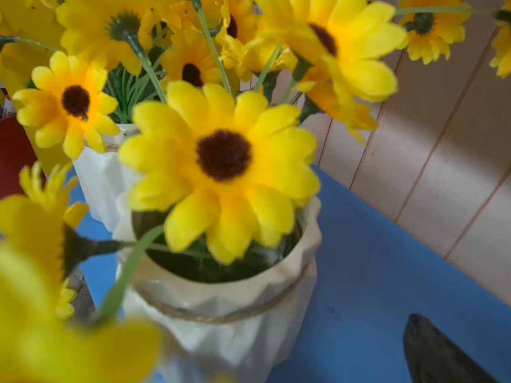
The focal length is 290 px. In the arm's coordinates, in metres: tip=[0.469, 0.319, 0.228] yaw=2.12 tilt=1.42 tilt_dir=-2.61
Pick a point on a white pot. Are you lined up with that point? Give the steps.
White pot: pixel (242, 339)
Spot straight below the gripper: (266, 333)
Offset right in the image ≈ -0.008 m
Offset up in the image ≈ 0.004 m
Image right, in the arm's axes = (cos(yaw), sin(yaw)) = (cos(2.12), sin(2.12)) = (-0.522, 0.853)
Image up, in the arm's axes = (-sin(yaw), cos(yaw)) = (-0.853, -0.522)
Move = offset right · image right + offset up · image up = -0.008 · (-0.522, 0.853) + 0.004 · (-0.853, -0.522) = (0.001, -0.009) m
Target = tip + move = (0.469, 0.319) + (0.001, -0.009) = (0.470, 0.310) m
Length of the move = √(0.001² + (-0.009)²) = 0.009 m
Lined up (within 0.02 m)? 0.009 < 0.02, so yes
